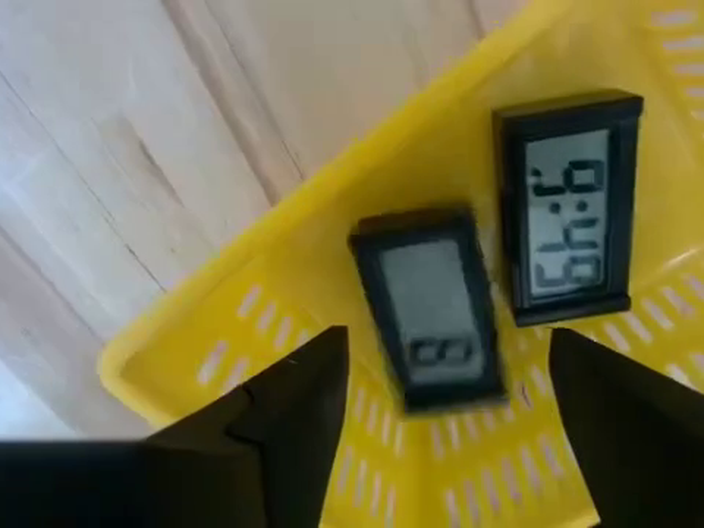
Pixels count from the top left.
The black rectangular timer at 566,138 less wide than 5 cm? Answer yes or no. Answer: yes
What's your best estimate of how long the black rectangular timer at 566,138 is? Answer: 6.1 cm
